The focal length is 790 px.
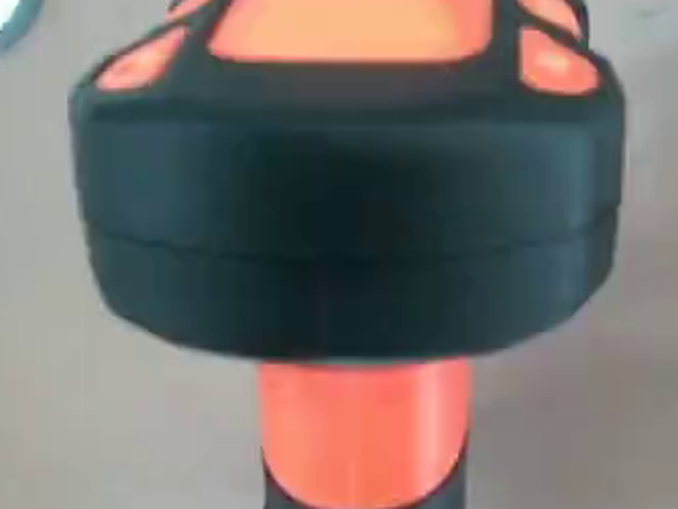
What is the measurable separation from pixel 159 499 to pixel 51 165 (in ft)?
0.62

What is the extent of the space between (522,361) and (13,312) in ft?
0.89

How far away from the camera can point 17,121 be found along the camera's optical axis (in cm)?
42.4

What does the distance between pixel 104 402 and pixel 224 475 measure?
7.6 cm

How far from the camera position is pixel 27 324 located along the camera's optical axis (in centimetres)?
44.0

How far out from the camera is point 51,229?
0.43 m

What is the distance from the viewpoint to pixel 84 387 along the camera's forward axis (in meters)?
0.44

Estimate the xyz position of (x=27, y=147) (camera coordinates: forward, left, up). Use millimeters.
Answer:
(425, 155, 52)

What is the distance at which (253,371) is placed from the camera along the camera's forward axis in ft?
1.40

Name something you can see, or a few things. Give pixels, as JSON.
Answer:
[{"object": "barcode scanner", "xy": [349, 149]}]

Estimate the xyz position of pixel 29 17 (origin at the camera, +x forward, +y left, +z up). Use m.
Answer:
(0.414, 0.148, 0.113)

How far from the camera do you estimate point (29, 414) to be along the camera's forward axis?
1.471ft

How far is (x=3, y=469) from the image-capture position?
0.46 metres

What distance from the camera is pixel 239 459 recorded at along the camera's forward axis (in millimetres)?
437
